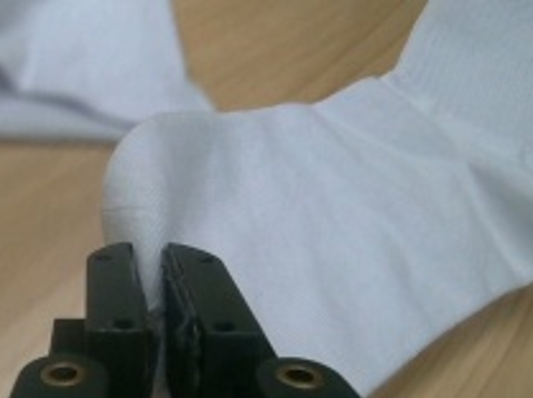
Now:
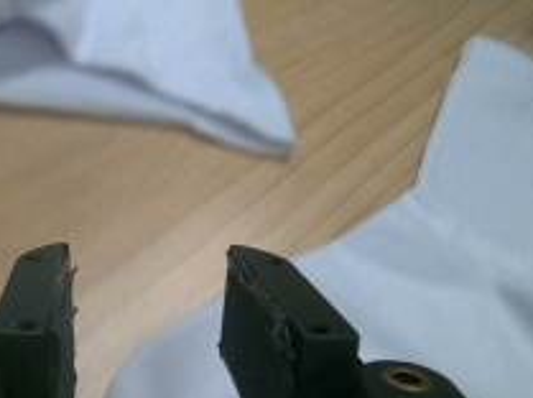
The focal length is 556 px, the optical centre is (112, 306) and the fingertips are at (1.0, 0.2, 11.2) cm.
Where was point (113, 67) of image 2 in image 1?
[55, 94]
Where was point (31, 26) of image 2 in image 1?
out of view
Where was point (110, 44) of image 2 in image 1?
[52, 72]
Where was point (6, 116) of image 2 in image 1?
out of view
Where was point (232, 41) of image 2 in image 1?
[167, 60]
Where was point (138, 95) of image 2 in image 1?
[80, 118]
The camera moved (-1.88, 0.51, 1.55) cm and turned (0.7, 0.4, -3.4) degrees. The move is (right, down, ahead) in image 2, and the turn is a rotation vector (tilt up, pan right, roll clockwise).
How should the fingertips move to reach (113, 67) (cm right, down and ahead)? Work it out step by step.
In image 1: (55, 94)
Lens distortion: small
Without the rotation = (55, 94) rotated by (-0.7, -0.4, 3.4) degrees = (64, 99)
Shift in x = 64 - 113 = -49 px
Pixels from centre = 64 - 112 = -48 px
Depth = (focal length · move right - pixels from centre · move ahead) / shift = (556 · (-1.88) - (-48) · 1.55) / (-49) = (-1045.28 - (-74.4)) / (-49) = -970.88 / (-49) = 19.8 cm
Right of the camera = (x - centre x) · depth / focal length = (113 - 112) · 19.8 / 556 = 0.0 cm
Down from the camera = (y - centre y) · depth / focal length = (67 - 306) · 19.8 / 556 = -8.5 cm
Offset = (right, down, depth) - fingertips = (0.0, -8.5, 19.8) - (1.0, 0.2, 11.2) = (-1.0, -8.7, 8.6) cm
Between the fingers? no
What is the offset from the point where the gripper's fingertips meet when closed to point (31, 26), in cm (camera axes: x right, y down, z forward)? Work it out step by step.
In image 1: out of view, so can't triangulate
Estimated depth ≈ 19.6 cm
Right of the camera = (x - centre x) · depth / focal length = (31 - 112) · 19.6 / 556 = -2.9 cm
Down from the camera = (y - centre y) · depth / focal length = (26 - 306) · 19.6 / 556 = -9.9 cm
Offset = (right, down, depth) - fingertips = (-2.9, -9.9, 19.6) - (1.0, 0.2, 11.2) = (-3.9, -10.1, 8.4) cm
Between the fingers? no
